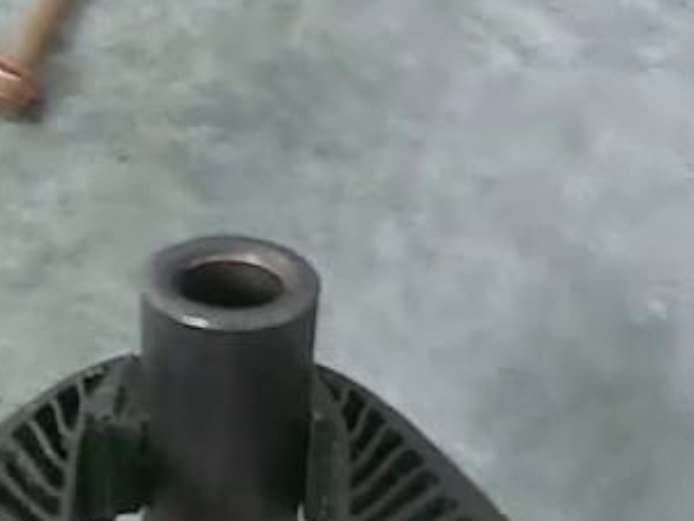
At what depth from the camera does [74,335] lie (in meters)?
0.239

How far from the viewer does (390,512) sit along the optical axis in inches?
4.12

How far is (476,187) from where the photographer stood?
0.797 feet

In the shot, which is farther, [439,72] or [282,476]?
[439,72]

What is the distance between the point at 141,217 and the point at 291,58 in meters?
0.055

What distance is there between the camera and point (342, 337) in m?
0.234

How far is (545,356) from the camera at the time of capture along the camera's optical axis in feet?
0.748

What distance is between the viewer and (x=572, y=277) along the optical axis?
0.234m

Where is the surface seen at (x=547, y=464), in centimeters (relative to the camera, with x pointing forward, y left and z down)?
(22.0, -4.1, 4.2)

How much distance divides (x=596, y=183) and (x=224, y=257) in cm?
14.5

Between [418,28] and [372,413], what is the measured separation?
16.0 centimetres

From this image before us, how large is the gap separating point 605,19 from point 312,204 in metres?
0.085

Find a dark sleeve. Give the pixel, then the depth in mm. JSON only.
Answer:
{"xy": [227, 379], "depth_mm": 106}

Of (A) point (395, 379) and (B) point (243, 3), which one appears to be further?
(B) point (243, 3)

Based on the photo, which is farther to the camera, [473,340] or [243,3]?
[243,3]

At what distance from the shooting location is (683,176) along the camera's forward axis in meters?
0.240

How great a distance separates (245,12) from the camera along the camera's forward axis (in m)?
0.266

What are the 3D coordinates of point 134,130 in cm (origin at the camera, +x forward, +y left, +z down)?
(25.6, 5.3, -3.3)
